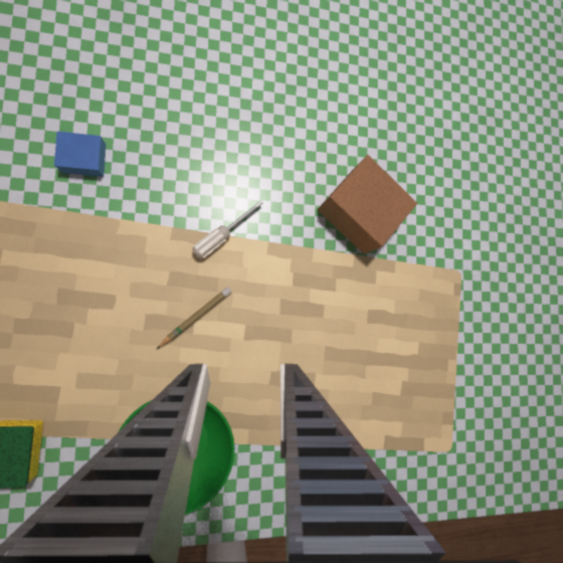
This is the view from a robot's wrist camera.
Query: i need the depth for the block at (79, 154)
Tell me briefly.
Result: 370 mm or so.
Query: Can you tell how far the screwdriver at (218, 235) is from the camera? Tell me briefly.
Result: About 393 mm from the camera.
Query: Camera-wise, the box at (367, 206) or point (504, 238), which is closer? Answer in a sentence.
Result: The box at (367, 206) sits closer.
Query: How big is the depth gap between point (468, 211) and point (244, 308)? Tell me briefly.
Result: Something like 74 mm.
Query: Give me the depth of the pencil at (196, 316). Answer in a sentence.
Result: It's roughly 391 mm from the lens.
